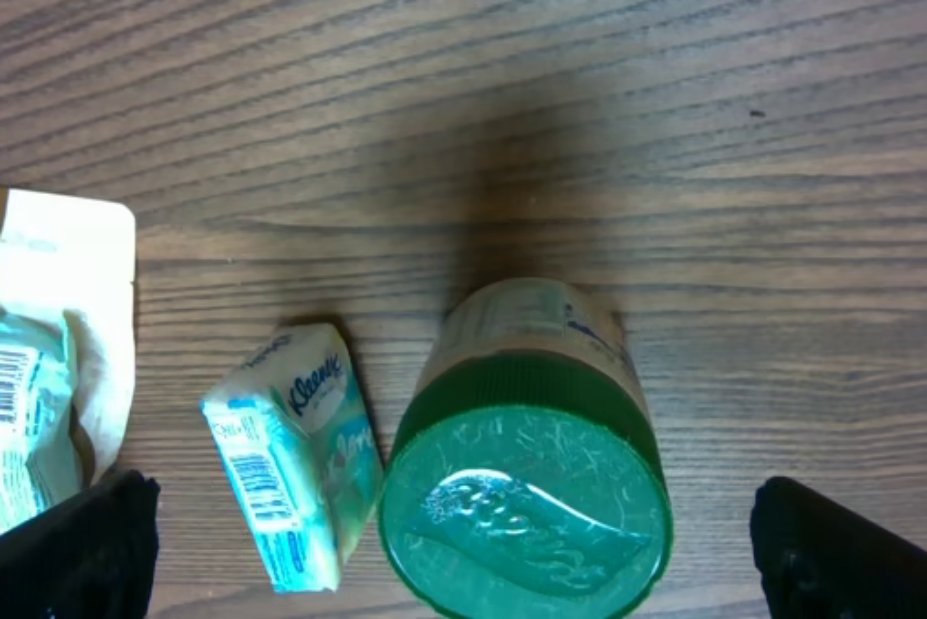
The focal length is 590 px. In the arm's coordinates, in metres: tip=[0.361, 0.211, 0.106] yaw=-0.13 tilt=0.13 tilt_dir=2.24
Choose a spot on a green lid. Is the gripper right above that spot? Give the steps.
Green lid: pixel (526, 482)
Where the gripper would land: (482, 407)
Gap right in the picture ≈ 0.010 m
Gap up in the picture ≈ -0.016 m
Picture right, in the arm's axes = (cos(yaw), sin(yaw)) = (cos(-0.13), sin(-0.13)) = (0.992, -0.130)
Picture up, in the arm's axes = (-sin(yaw), cos(yaw)) = (0.130, 0.992)
Move = gap right × picture right + gap up × picture up = 0.010 × (0.992, -0.130) + (-0.016) × (0.130, 0.992) = (0.008, -0.017) m
Goal = tip + move = (0.361, 0.211) + (0.008, -0.017) = (0.369, 0.194) m
Length of the move = √(0.008² + (-0.017)²) = 0.019 m
Lined up (within 0.02 m)? 0.019 < 0.02, so yes
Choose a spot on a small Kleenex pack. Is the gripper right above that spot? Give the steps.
Small Kleenex pack: pixel (289, 451)
Where the gripper would land: (482, 407)
Gap right in the picture ≈ -0.058 m
Gap up in the picture ≈ -0.038 m
Picture right, in the arm's axes = (cos(yaw), sin(yaw)) = (cos(-0.13), sin(-0.13)) = (0.992, -0.130)
Picture up, in the arm's axes = (-sin(yaw), cos(yaw)) = (0.130, 0.992)
Move = gap right × picture right + gap up × picture up = -0.058 × (0.992, -0.130) + (-0.038) × (0.130, 0.992) = (-0.062, -0.030) m
Goal = tip + move = (0.361, 0.211) + (-0.062, -0.030) = (0.299, 0.181) m
Length of the move = √((-0.062)² + (-0.030)²) = 0.069 m
Lined up (within 0.02 m)? 0.069 ≥ 0.02, so no
